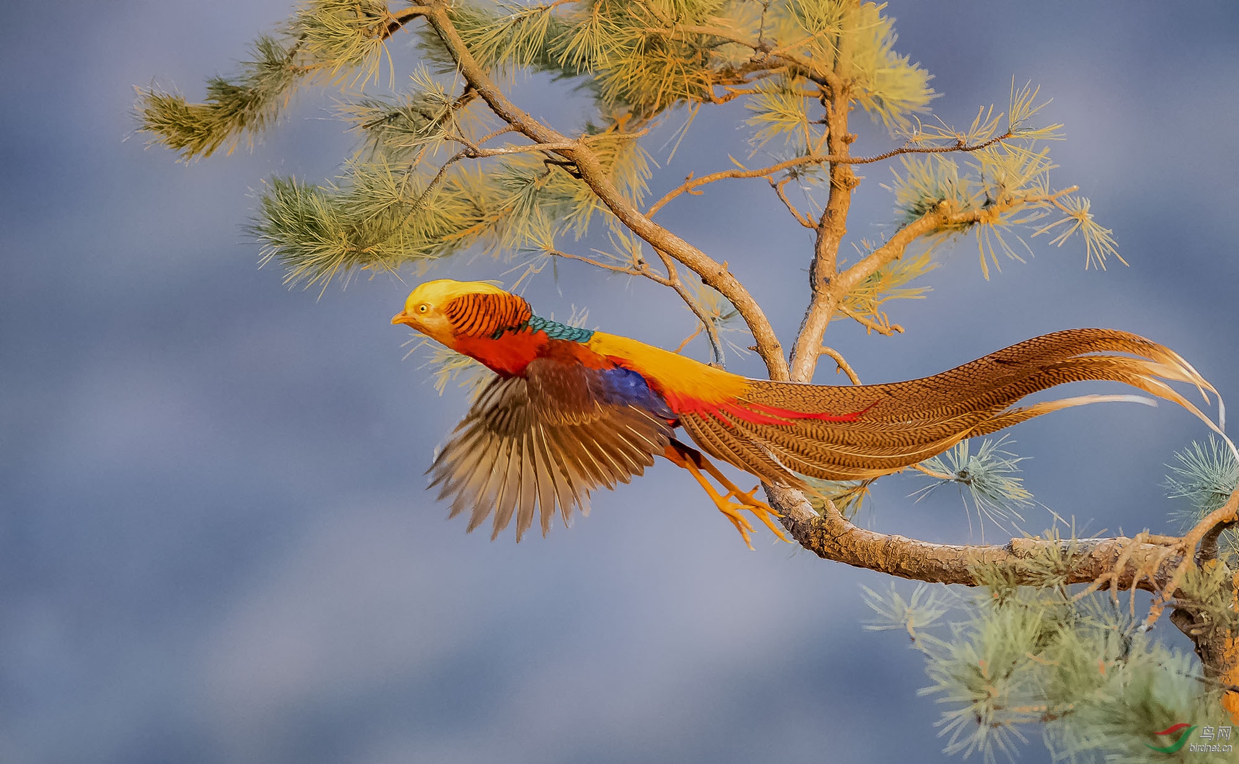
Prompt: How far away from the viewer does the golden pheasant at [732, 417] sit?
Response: 184.8 cm

